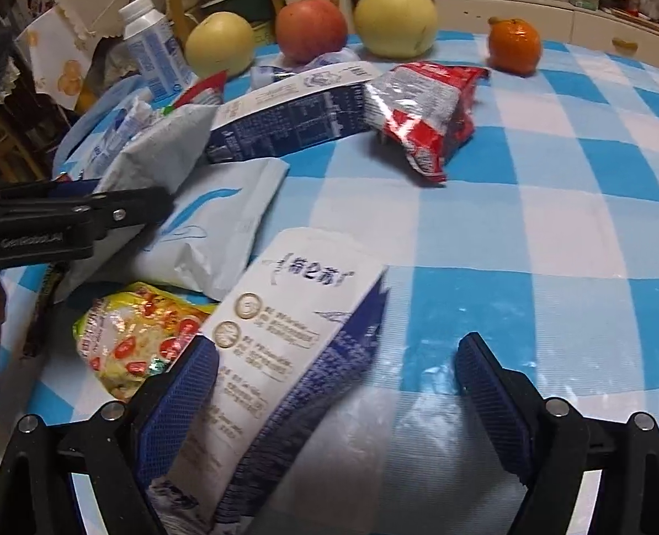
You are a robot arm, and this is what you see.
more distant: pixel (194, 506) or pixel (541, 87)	pixel (541, 87)
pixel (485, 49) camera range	26.1 cm
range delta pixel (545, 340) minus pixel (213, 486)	2.8 cm
